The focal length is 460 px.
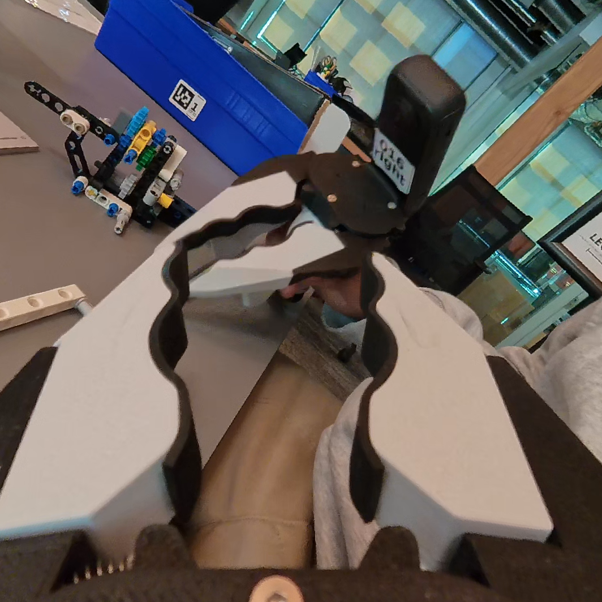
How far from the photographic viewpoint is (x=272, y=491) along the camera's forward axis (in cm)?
23.8

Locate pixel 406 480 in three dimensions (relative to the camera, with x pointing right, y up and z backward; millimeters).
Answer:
(16, -27, -69)

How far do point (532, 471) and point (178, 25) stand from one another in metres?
0.589

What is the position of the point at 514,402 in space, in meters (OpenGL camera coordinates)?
(0.038, -0.018, -0.083)

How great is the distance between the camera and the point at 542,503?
0.218ft

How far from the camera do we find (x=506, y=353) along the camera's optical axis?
1.213 feet

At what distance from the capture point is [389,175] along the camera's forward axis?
0.981 ft

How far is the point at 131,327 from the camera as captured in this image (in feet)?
0.317

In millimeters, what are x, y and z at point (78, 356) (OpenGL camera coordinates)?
(-44, -11, -88)

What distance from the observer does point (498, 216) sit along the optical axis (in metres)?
2.377

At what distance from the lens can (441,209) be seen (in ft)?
8.148

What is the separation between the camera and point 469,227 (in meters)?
2.407

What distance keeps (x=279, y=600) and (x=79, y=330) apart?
0.222ft

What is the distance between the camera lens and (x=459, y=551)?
0.065 meters
